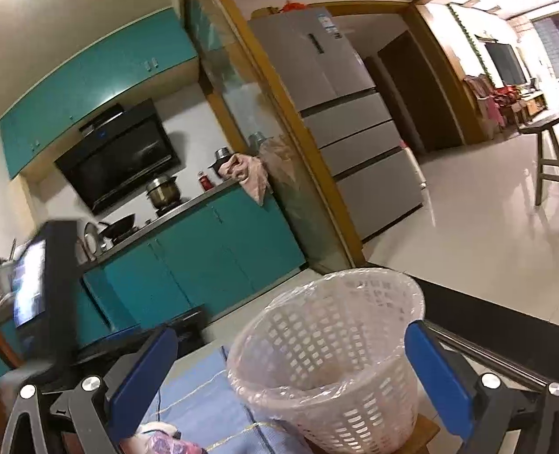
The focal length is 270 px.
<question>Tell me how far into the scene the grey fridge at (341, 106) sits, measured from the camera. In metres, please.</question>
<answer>roughly 1.73 meters</answer>
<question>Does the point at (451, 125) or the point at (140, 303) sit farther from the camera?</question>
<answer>the point at (451, 125)</answer>
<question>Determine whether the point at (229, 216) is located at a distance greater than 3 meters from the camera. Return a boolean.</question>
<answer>false</answer>
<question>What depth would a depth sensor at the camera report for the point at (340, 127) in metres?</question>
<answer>roughly 1.73 meters</answer>
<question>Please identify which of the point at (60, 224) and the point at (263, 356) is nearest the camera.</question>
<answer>the point at (60, 224)</answer>
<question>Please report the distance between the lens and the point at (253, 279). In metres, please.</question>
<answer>roughly 1.80 meters</answer>
